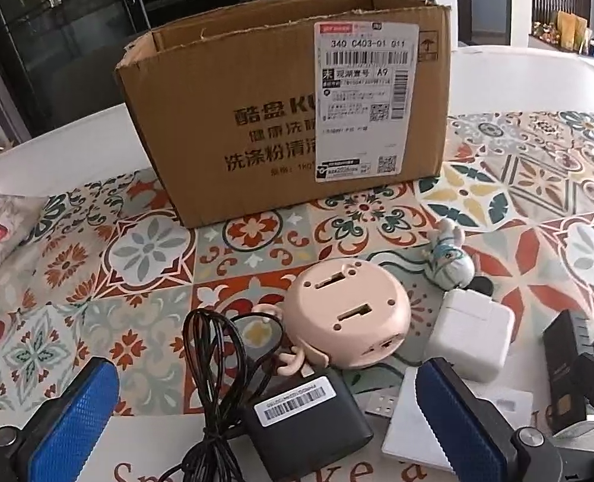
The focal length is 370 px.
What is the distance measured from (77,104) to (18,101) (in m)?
1.193

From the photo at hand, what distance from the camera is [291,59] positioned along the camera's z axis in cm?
21.6

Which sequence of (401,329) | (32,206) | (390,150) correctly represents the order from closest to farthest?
(401,329), (390,150), (32,206)

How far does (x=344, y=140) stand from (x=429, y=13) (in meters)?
0.117

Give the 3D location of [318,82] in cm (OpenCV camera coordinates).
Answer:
(1.6, -10.7, 23.1)

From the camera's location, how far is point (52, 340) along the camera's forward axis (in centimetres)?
23.7

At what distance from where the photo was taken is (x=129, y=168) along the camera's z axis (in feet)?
1.347

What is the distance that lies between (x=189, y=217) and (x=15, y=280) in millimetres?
210

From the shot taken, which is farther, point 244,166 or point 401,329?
point 244,166

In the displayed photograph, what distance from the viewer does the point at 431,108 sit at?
0.259m

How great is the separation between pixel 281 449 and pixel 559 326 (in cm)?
17.2

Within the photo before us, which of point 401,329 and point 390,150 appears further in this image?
point 390,150

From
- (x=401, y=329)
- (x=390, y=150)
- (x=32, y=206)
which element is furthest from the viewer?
(x=32, y=206)

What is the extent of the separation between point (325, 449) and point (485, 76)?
22.59 inches

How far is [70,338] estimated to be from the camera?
236mm

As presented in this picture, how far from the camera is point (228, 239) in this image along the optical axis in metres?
0.290

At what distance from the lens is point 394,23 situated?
20.7 centimetres

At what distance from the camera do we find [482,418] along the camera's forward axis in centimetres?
7.4

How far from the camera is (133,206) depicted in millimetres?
345

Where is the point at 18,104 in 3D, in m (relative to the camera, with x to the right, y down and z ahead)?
(-1.359, -0.711, 1.330)

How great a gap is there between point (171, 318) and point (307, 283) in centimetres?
10.5

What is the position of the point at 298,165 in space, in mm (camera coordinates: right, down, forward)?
(2, -58, 276)

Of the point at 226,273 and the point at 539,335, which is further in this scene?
the point at 226,273
